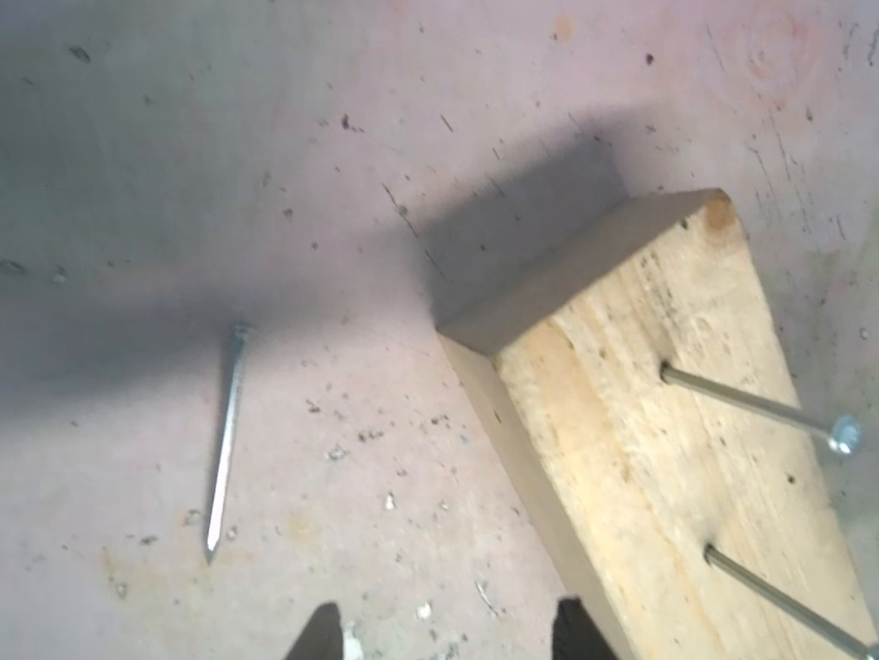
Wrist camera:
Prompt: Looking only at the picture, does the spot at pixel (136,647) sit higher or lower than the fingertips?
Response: lower

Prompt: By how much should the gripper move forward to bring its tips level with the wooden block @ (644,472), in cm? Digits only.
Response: 4.8

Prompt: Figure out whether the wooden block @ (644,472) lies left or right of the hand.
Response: right

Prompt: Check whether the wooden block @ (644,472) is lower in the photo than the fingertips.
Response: no

